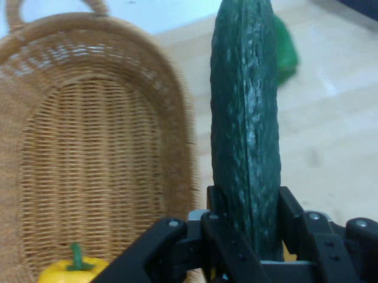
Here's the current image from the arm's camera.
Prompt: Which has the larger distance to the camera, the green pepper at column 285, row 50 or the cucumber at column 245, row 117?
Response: the green pepper

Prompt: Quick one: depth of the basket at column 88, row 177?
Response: about 41.1 cm

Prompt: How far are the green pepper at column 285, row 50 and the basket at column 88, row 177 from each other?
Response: about 25.6 cm

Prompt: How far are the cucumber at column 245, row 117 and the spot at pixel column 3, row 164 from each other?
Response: about 34.9 cm

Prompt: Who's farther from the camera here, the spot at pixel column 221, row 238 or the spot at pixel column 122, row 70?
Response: the spot at pixel column 122, row 70

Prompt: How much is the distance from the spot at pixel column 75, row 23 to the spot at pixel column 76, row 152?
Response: about 14.3 cm

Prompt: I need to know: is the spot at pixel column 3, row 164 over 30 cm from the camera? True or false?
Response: true

